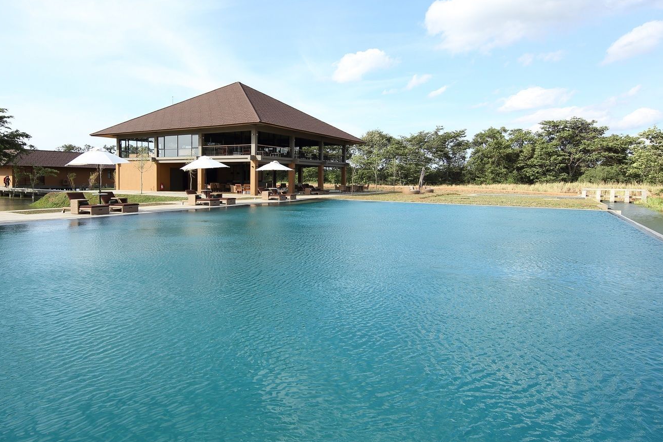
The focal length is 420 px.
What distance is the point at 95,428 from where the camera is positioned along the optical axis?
2984mm

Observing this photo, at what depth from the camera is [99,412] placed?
10.4 feet

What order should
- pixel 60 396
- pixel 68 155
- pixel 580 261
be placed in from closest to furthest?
pixel 60 396 < pixel 580 261 < pixel 68 155

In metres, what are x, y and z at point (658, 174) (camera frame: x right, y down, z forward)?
(16.63, -2.53, 24.34)

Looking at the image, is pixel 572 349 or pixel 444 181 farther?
pixel 444 181

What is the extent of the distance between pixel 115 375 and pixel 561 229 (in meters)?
15.1

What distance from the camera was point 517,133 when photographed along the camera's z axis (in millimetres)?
49732

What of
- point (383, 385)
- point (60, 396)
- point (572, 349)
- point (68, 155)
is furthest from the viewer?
point (68, 155)

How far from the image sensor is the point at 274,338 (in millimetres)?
4856

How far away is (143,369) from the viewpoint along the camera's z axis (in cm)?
389

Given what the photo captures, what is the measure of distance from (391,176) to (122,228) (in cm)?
3731

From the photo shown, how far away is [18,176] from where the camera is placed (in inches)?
1464

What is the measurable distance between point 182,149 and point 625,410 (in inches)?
1185

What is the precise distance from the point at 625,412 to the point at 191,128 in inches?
1125

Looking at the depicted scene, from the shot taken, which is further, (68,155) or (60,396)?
(68,155)

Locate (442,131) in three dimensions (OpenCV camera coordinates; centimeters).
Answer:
(1246, -1066, 5072)

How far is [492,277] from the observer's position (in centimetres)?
823

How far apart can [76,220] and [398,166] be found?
37651mm

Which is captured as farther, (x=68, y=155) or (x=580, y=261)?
(x=68, y=155)

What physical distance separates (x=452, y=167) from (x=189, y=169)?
35.2 m

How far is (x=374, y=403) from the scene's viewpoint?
3.69m

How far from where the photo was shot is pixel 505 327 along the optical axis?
569 cm

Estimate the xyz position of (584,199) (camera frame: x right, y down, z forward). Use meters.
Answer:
(15.29, -1.45, 28.40)
